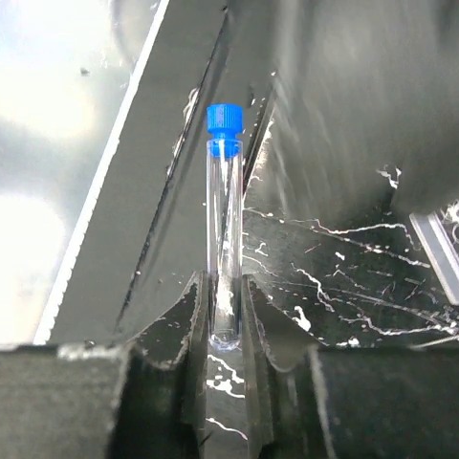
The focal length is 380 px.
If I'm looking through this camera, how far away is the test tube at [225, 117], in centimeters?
12.8 cm
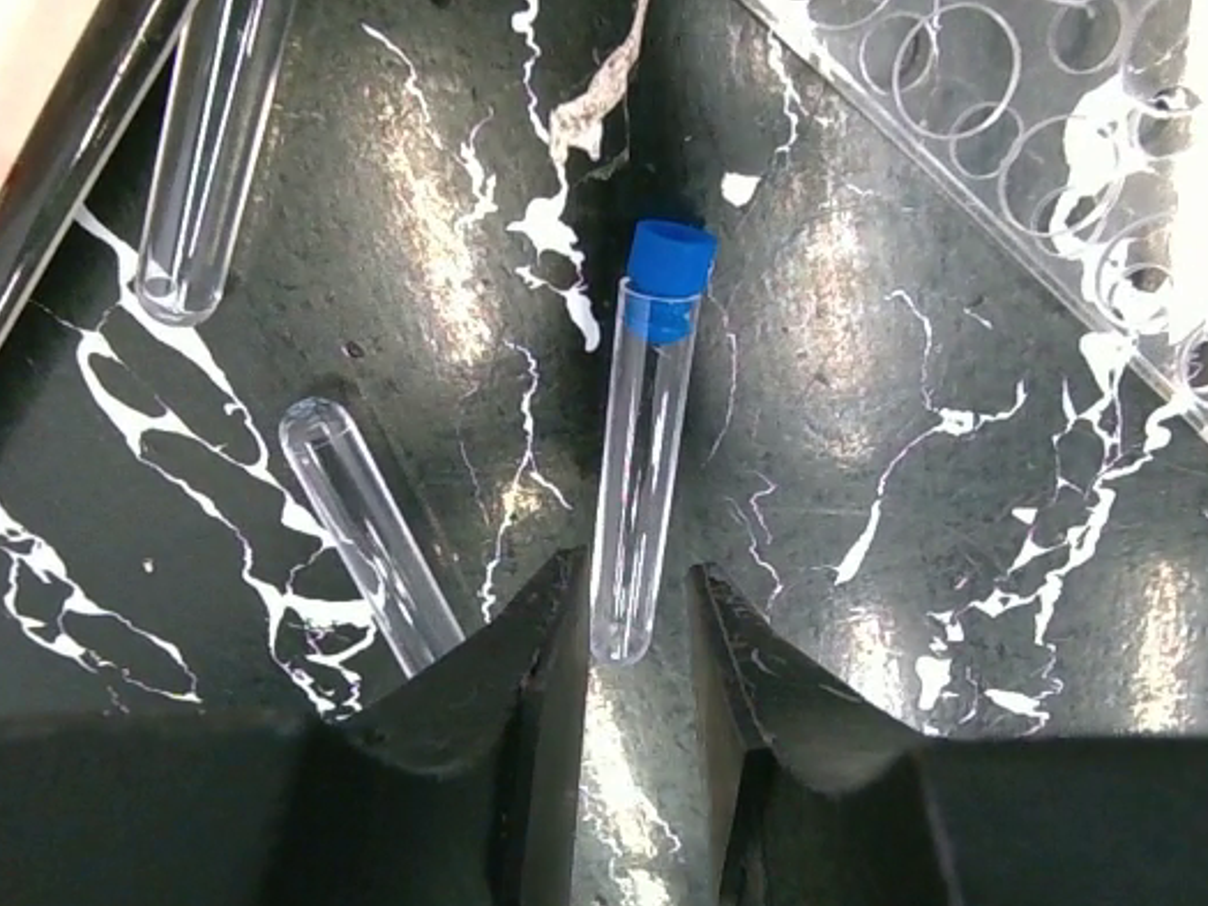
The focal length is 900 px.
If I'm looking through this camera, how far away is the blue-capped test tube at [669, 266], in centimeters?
13.5 cm
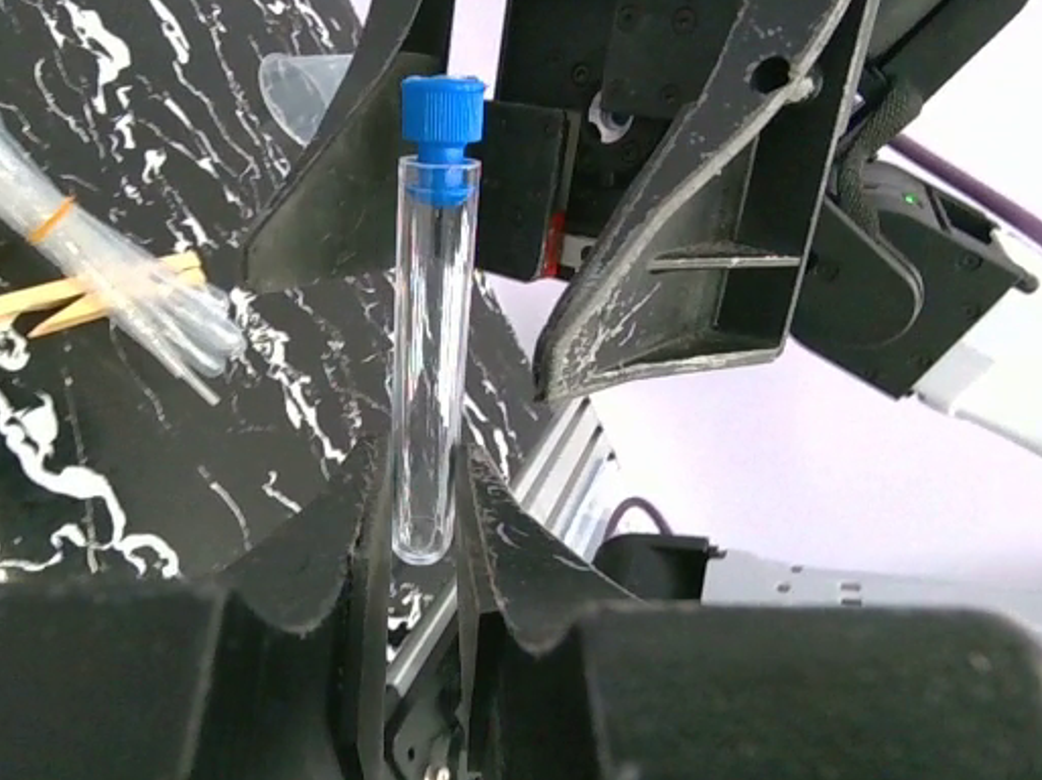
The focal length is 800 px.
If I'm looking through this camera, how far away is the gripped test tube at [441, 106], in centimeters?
11.7 cm
